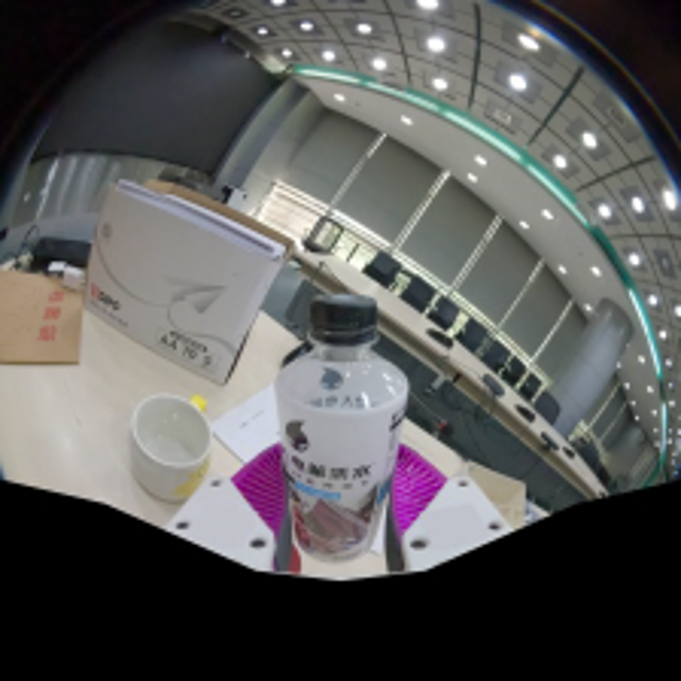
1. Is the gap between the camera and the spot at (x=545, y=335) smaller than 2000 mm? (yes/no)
No.
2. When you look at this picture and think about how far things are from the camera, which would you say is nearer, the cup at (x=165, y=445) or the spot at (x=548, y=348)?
The cup at (x=165, y=445).
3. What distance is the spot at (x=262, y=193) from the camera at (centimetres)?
~434.3 cm.
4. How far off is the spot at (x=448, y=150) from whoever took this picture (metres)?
~3.072 m.
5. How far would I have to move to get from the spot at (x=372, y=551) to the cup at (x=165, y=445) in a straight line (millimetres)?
~293 mm.
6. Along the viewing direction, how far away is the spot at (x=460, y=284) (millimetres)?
~4703 mm.
